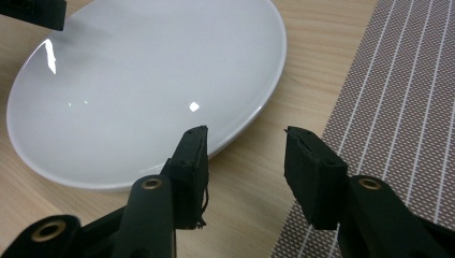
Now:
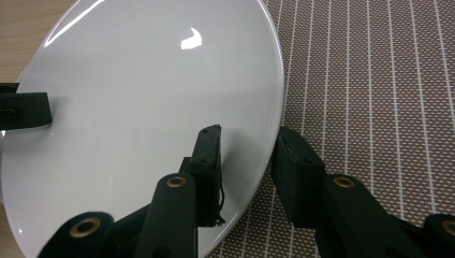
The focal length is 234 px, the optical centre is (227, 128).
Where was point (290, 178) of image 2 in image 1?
on the gripper
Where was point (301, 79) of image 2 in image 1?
[412, 136]
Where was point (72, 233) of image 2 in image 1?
on the gripper
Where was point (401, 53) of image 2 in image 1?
out of view
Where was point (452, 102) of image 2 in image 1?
out of view
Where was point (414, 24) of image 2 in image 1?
out of view
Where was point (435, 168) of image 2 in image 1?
out of view
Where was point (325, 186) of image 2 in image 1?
on the gripper
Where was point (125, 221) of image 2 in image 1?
on the gripper
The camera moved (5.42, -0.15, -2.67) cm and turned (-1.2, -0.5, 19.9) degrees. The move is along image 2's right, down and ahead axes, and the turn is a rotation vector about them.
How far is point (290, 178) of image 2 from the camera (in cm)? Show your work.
Same point in image 1: it moves with the camera, so can't triangulate
Estimated depth ≈ 7.5 cm
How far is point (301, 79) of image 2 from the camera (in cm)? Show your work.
Same point in image 1: (412, 136)
Lens distortion: small
With the camera's turn undone = (412, 136) rotated by (1.2, 0.5, -19.9) degrees = (406, 67)
Parallax in x = 406 − 301 = 105 px
Pixels from centre = 406 − 227 = 179 px
Depth = (focal length × move right − pixels from centre × move ahead) / parallax = (234 × 5.42 − 179 × (-2.67)) / 105 = (1268.28 − (-477.93)) / 105 = 1746.21 / 105 = 16.6 cm
